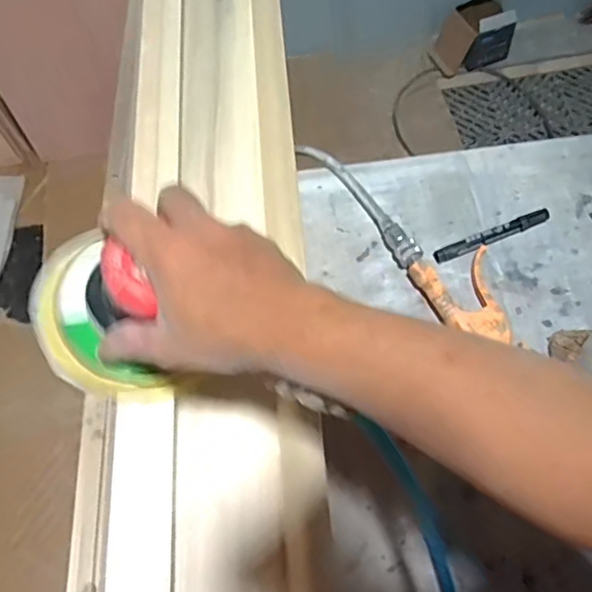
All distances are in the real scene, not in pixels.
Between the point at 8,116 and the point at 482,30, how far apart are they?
126.4 cm

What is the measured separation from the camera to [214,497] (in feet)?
1.268

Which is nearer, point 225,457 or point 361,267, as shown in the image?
point 225,457

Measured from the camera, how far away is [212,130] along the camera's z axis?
0.535 meters

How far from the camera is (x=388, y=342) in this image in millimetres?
277

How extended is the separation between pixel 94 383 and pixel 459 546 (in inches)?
12.49

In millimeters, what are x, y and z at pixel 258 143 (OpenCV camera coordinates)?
(-35, -146, 554)

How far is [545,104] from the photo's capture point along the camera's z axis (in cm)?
160.1

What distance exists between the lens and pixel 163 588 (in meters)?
0.336

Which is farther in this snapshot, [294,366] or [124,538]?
[124,538]

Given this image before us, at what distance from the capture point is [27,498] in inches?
46.03

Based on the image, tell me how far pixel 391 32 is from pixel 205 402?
1.561m

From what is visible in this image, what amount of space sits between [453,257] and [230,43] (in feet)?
1.058

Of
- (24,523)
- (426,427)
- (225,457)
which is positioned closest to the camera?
(426,427)

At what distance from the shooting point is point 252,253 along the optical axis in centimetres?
32.1

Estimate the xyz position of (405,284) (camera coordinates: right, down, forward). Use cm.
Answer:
(11.4, -1.2, 58.1)

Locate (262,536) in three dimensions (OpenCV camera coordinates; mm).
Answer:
(-21, 161, 388)

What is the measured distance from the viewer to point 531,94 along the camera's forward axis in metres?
1.619

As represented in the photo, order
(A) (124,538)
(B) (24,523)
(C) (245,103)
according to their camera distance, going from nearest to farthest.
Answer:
1. (A) (124,538)
2. (C) (245,103)
3. (B) (24,523)

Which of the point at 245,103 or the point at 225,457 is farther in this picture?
the point at 245,103

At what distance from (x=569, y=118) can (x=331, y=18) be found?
742 millimetres

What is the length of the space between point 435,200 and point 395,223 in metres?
0.065

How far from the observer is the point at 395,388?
27.3cm
